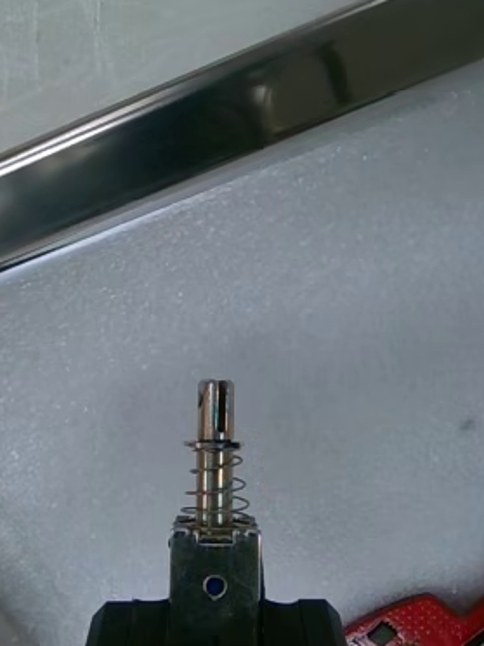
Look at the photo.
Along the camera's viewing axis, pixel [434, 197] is 12 centimetres out.
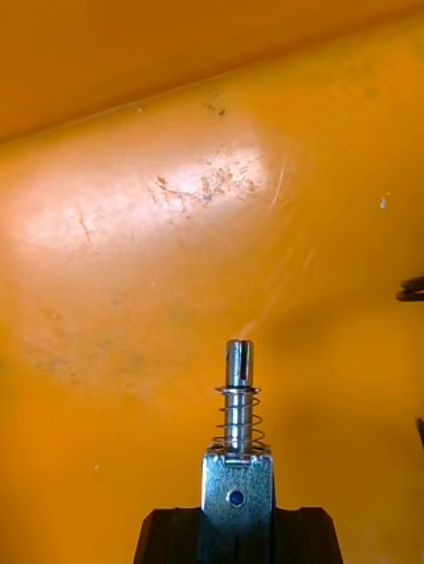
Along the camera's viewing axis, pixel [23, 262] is 15 centimetres out.
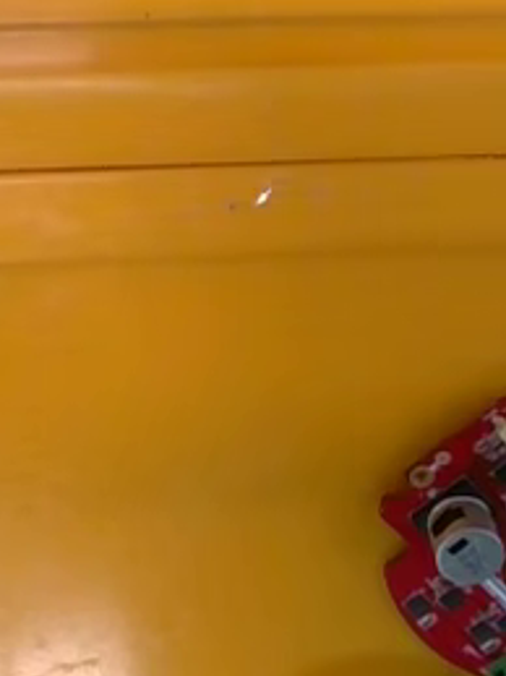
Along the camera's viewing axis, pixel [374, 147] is 17 centimetres out.
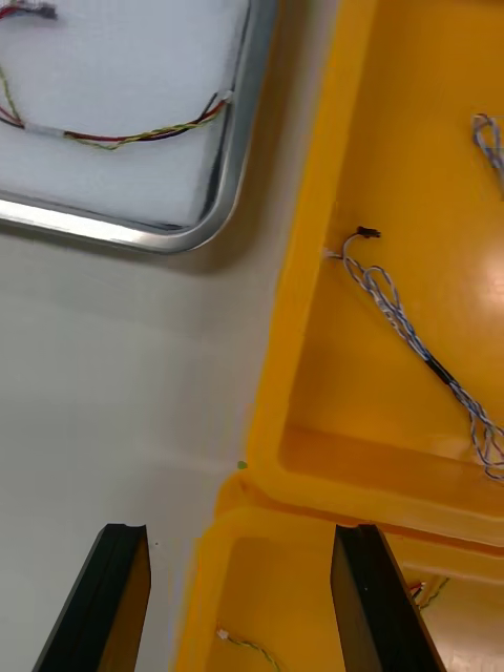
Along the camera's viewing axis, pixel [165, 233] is 23 centimetres out.
